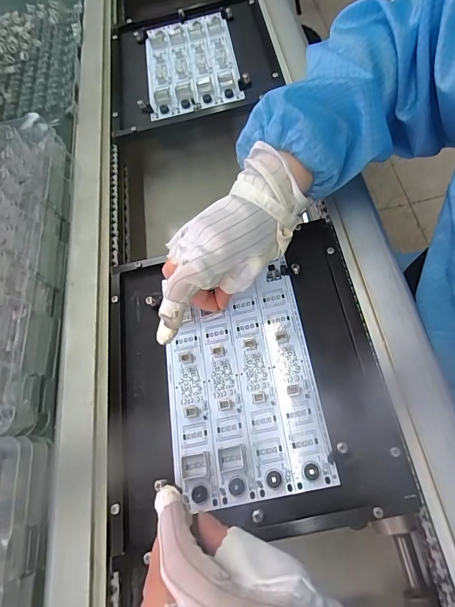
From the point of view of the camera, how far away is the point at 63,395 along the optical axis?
35.2 cm

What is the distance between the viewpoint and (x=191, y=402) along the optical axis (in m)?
0.328

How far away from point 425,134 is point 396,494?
311 millimetres

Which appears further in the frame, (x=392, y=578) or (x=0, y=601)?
(x=392, y=578)

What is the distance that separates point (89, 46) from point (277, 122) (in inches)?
17.62

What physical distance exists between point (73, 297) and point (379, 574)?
398mm

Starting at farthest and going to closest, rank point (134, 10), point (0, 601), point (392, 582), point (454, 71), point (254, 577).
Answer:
point (134, 10)
point (392, 582)
point (0, 601)
point (454, 71)
point (254, 577)

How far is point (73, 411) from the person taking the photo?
346 mm

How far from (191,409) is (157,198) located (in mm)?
380

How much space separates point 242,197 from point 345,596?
36.4cm

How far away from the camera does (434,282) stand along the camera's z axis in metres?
0.333

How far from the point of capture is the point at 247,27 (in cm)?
51.4

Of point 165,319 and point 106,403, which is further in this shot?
point 106,403

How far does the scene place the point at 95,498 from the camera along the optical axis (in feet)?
1.028

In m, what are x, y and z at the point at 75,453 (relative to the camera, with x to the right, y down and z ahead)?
(-0.128, 0.127, 0.333)

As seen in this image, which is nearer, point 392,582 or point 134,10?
point 392,582

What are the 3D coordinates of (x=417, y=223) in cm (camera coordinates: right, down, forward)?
(64.4, -27.3, 113.1)

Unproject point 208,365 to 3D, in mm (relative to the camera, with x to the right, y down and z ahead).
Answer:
(-15, 54, 336)

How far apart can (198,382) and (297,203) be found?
180 millimetres

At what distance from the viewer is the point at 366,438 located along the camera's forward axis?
28.9cm

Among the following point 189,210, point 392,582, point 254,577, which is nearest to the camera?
point 254,577

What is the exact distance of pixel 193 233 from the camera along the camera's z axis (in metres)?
0.283

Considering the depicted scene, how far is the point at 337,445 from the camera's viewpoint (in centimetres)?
27.9
